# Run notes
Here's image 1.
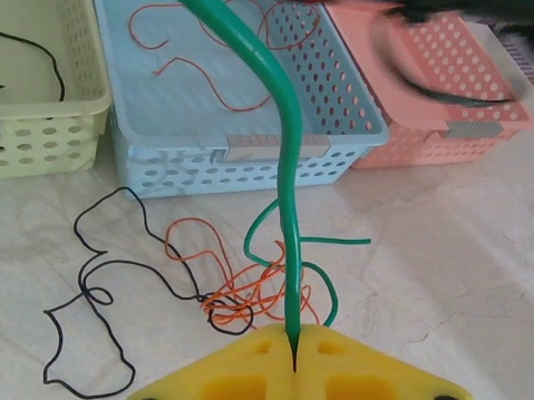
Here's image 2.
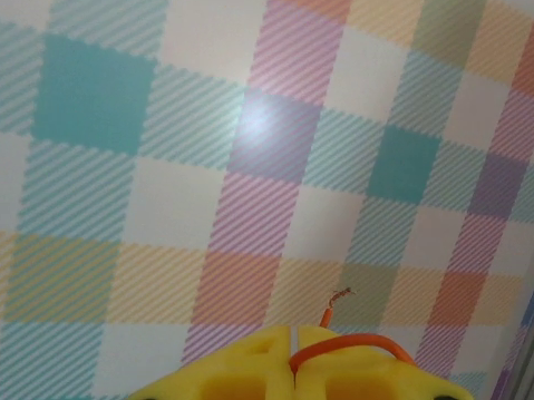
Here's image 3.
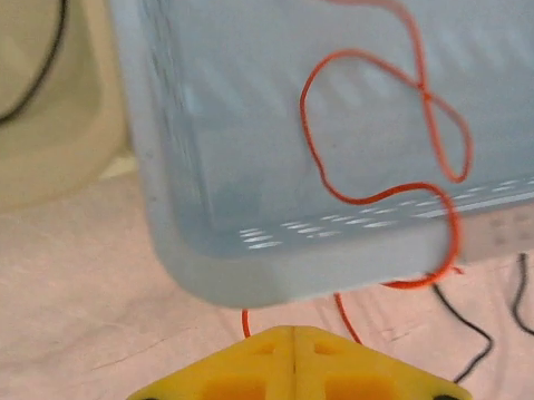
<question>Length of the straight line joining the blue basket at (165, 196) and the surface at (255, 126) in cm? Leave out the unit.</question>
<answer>9.0</answer>
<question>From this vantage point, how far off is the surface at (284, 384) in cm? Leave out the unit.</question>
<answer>6.7</answer>
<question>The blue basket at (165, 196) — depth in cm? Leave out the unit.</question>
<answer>9.0</answer>
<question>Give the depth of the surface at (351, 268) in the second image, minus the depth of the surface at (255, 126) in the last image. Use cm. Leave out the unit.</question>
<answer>37.7</answer>
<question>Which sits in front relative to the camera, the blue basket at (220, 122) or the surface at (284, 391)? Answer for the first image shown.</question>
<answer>surface at (284, 391)</answer>
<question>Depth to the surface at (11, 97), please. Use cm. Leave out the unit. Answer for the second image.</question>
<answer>36.5</answer>
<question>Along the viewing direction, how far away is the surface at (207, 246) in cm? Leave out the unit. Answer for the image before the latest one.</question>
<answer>46.9</answer>
